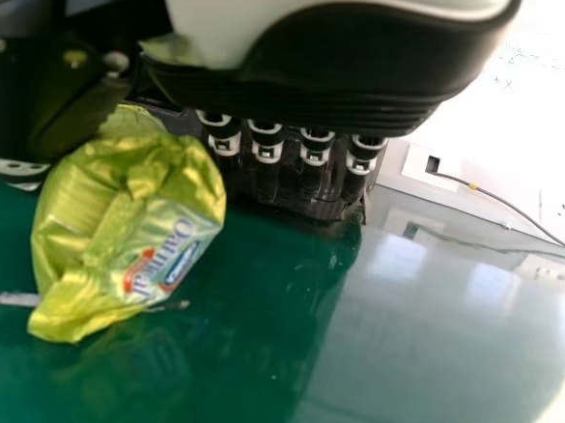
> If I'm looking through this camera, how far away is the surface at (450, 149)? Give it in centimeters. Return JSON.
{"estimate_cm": 65.8}
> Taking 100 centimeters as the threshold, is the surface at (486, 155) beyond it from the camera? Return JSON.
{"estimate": false}
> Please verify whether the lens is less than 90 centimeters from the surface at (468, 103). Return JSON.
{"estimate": true}
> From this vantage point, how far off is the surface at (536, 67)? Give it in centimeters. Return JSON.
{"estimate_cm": 54.2}
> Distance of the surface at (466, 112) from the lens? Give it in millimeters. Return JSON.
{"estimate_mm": 636}
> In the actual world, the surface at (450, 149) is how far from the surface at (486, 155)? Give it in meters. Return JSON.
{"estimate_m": 0.075}
